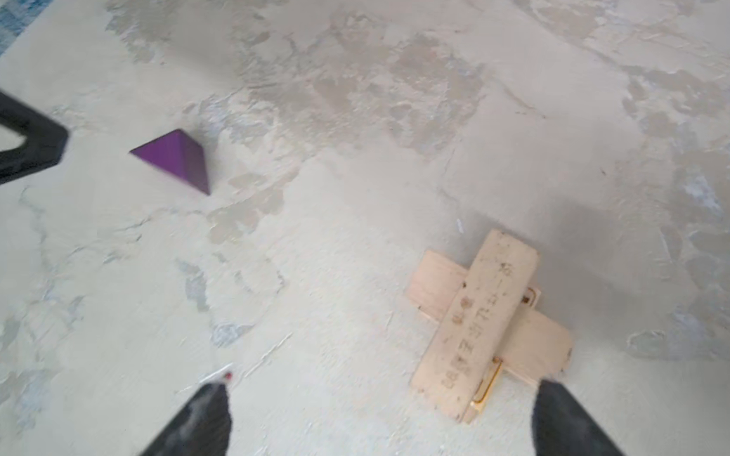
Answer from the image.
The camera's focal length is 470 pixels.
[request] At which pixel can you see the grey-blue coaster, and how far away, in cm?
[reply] I don't see a grey-blue coaster.
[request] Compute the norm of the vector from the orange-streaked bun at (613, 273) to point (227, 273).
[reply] The camera can't see the orange-streaked bun from here.
[request] Which is at less depth: point (639, 370) or point (429, 242)?
[reply] Point (639, 370)
[request] How far away does the purple wedge sit from the point where this was shot?
[reply] Around 32.6 cm
[request] Is point (139, 77) or is point (109, 374) the farther one from the camera?
[reply] Point (139, 77)
